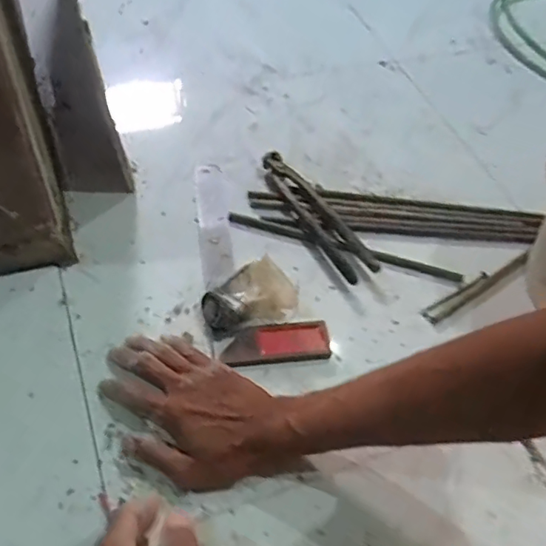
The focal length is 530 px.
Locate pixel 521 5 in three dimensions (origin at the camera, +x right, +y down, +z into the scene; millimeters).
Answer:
(523, -562, 1166)

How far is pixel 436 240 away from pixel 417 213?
43 mm

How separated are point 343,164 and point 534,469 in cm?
43.9

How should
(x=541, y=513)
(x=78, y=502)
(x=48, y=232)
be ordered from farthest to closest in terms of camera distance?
(x=48, y=232) > (x=541, y=513) > (x=78, y=502)

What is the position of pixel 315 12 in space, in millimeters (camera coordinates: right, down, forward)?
(85, -530, 1107)

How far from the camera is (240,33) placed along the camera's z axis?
96.6 centimetres

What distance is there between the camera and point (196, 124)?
76.1 cm

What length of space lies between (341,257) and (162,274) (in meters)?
0.216

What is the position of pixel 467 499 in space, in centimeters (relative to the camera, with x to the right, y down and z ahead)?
(18.5, 21.5, 49.8)

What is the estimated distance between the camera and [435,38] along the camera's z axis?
1034 mm

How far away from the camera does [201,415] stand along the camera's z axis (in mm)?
459

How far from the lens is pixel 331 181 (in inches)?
28.56

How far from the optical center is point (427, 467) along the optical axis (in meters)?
0.509

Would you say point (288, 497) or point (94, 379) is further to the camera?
point (94, 379)

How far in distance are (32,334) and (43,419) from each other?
0.313 ft

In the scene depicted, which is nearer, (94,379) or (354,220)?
(94,379)

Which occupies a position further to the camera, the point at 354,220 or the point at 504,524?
the point at 354,220

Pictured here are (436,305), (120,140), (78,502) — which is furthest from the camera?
(120,140)

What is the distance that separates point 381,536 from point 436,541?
0.165ft

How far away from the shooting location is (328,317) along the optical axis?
1.953ft

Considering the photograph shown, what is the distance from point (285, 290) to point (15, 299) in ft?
0.965

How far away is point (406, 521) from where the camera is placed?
0.480 meters

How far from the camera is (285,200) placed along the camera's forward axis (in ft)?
2.251
